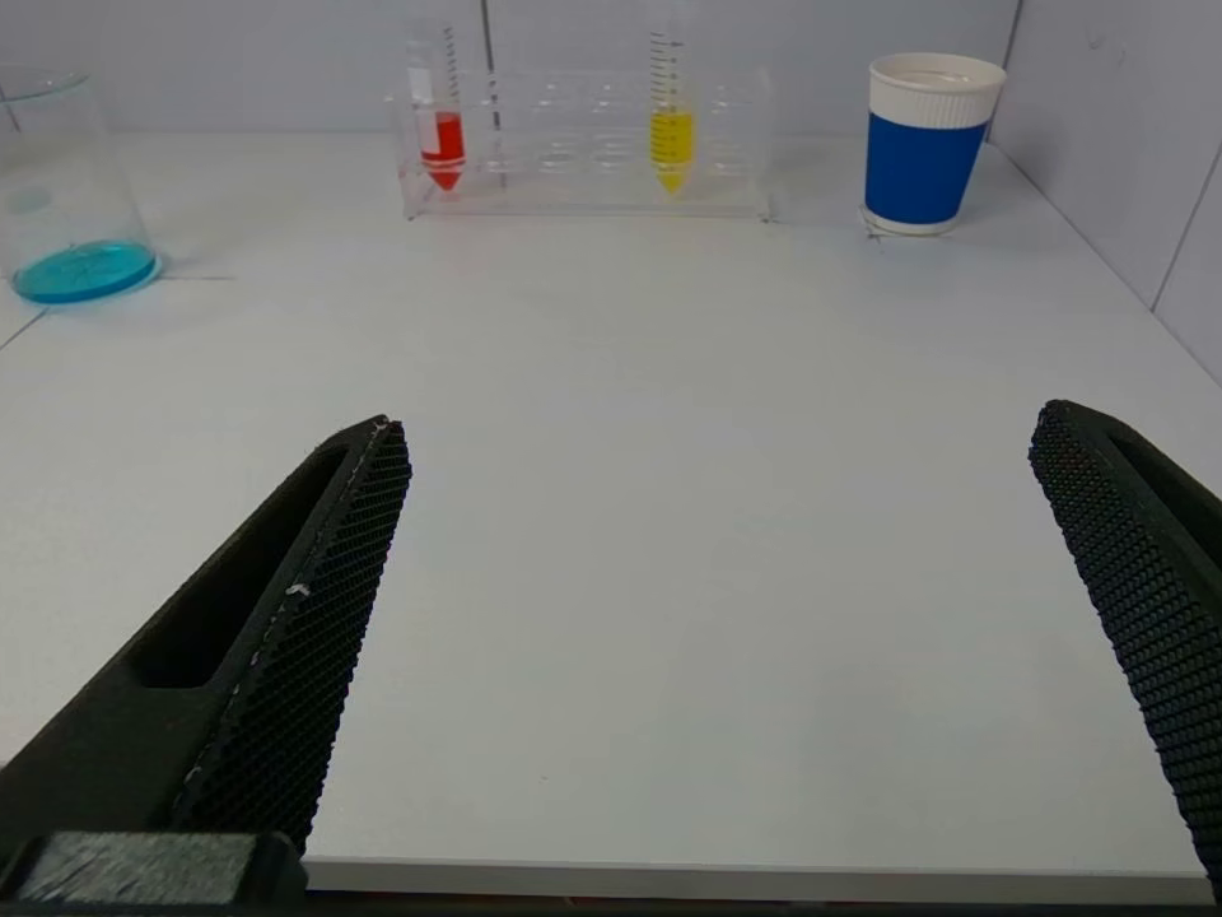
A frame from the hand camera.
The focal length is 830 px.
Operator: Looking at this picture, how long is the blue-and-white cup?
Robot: About 10.9 cm, I think.
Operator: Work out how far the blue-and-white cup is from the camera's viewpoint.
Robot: It's about 45.5 cm away.
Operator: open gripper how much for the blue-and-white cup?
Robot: 6.3 cm, roughly.
